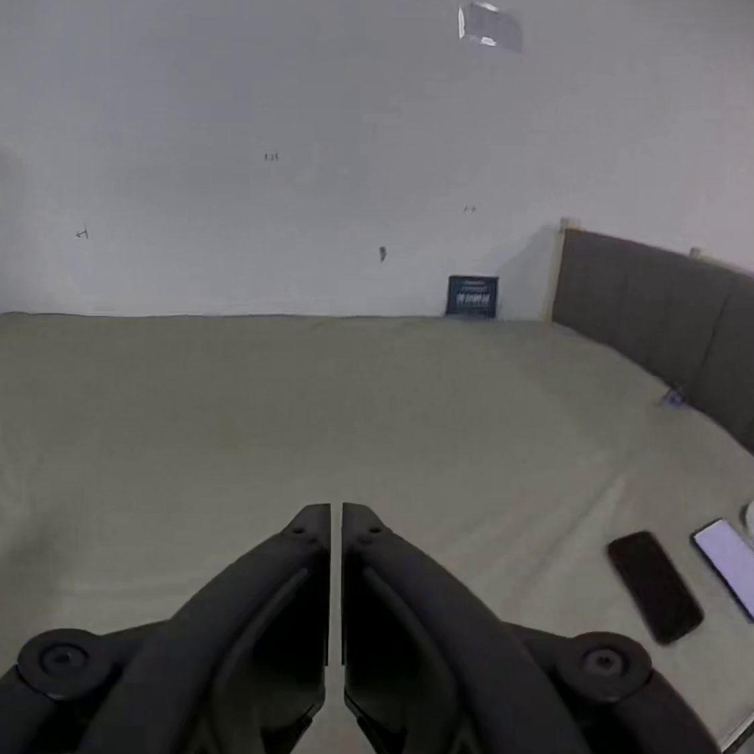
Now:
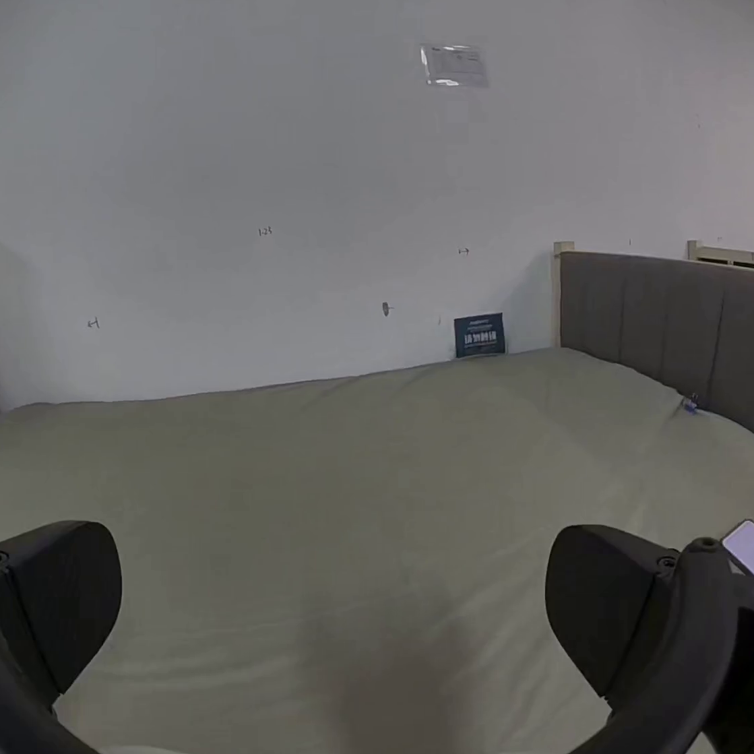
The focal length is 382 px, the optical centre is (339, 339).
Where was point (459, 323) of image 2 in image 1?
[453, 280]
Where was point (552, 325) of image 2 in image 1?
[546, 298]
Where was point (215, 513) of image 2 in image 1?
[187, 432]
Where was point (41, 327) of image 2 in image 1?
[29, 235]
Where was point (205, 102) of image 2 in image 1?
[230, 22]
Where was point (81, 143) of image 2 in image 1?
[95, 51]
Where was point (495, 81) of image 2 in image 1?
[529, 50]
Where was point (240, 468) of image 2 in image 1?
[217, 390]
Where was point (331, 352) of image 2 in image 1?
[321, 290]
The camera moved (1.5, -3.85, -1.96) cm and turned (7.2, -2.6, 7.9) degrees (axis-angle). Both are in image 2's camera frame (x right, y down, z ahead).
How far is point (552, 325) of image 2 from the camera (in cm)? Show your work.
In image 1: (546, 298)
Lens distortion: too large to triangulate
Estimated depth ≈ 120.0 cm
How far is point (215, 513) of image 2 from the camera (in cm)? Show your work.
In image 1: (187, 432)
Lens distortion: too large to triangulate
Estimated depth ≈ 54.7 cm
